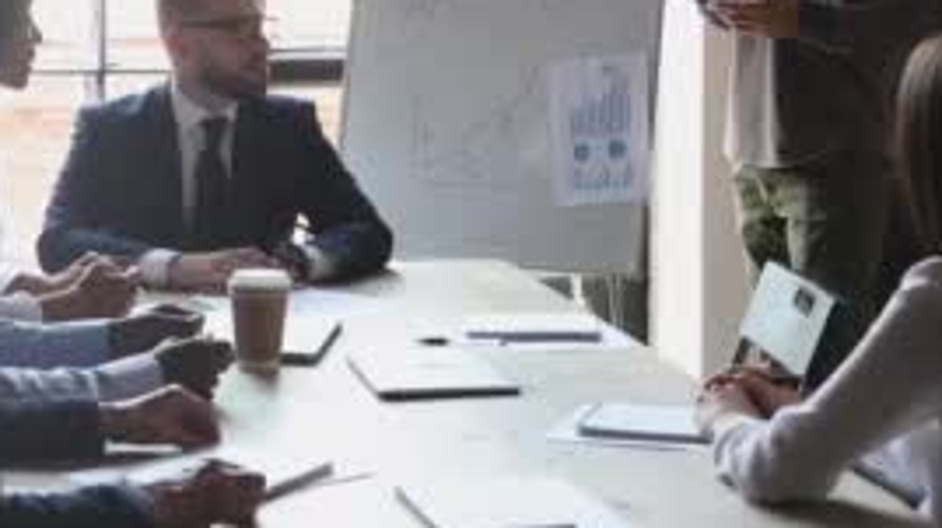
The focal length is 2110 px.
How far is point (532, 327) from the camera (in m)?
2.836
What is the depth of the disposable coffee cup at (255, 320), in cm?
258.8
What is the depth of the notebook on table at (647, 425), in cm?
228.7
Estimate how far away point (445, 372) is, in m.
2.537
